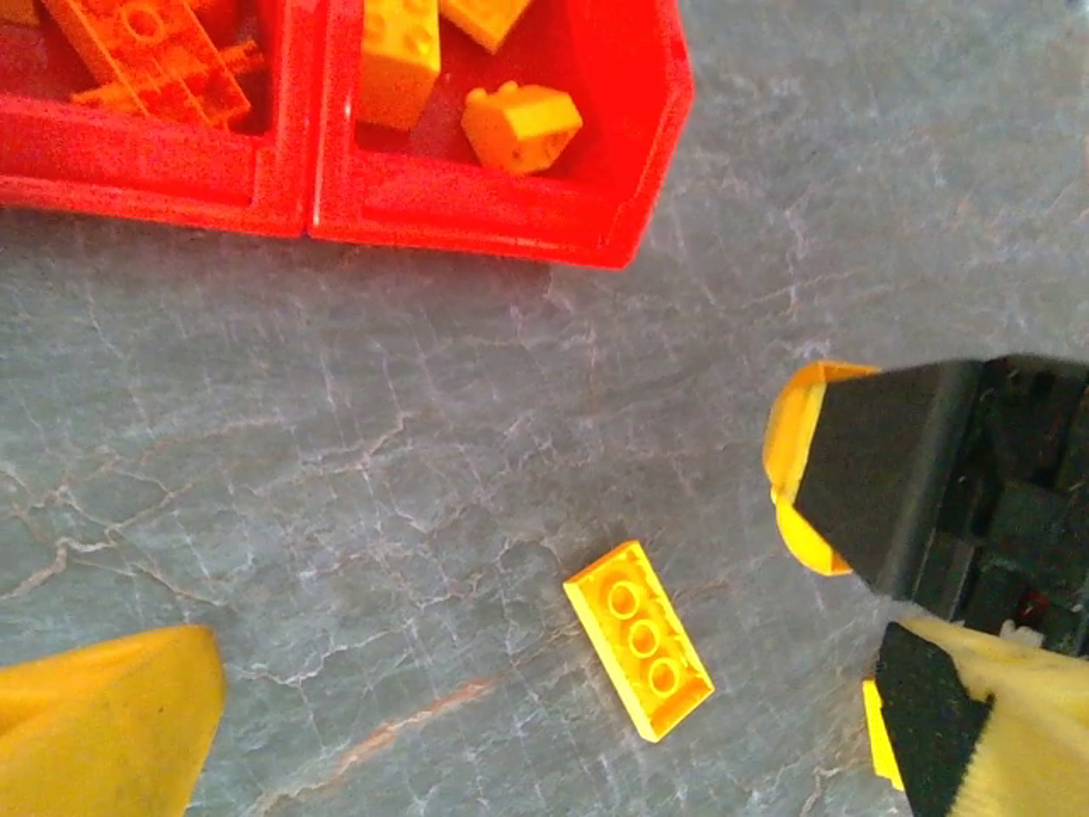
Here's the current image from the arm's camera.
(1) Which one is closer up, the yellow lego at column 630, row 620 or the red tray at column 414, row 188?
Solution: The red tray.
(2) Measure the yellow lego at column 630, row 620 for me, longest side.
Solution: About 0.066 m.
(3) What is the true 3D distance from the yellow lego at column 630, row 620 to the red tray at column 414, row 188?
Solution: About 0.170 m.
